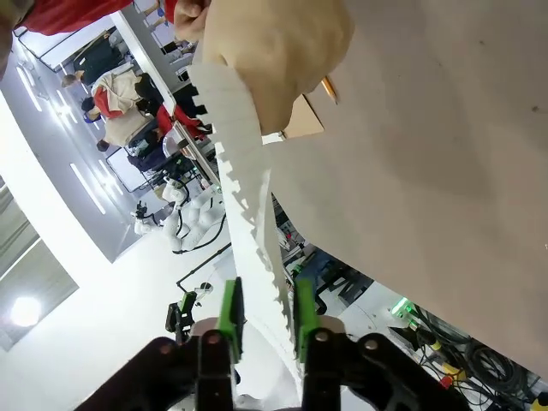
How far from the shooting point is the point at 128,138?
121.27 inches

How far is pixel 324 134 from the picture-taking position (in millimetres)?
411

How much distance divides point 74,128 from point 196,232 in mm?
2742

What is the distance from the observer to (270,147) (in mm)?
643

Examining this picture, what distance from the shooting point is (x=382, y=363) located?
0.09 metres

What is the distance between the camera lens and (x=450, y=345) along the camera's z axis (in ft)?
2.41

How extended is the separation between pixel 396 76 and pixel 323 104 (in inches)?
5.51

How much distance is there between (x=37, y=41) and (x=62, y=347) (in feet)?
13.55

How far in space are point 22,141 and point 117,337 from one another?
8.374ft

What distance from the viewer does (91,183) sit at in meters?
3.76

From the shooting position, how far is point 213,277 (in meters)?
3.35

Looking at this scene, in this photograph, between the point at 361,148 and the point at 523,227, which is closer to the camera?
the point at 523,227

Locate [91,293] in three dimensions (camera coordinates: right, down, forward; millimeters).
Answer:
(-2228, 986, 3256)

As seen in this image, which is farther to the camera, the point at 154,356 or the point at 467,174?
the point at 467,174

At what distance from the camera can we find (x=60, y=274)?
3.24 m

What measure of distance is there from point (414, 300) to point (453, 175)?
1.031 ft

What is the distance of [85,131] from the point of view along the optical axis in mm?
3826

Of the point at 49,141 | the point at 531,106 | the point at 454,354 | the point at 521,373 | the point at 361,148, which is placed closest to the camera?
the point at 531,106

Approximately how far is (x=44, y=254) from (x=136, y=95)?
7.551ft

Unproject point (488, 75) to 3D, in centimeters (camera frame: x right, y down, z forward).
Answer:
(13.8, -8.8, 15.3)

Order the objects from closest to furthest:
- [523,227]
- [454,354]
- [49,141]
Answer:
1. [523,227]
2. [454,354]
3. [49,141]

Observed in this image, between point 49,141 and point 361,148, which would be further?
point 49,141

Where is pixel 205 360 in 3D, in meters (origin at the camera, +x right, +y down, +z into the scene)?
(-0.021, 0.045, 0.086)
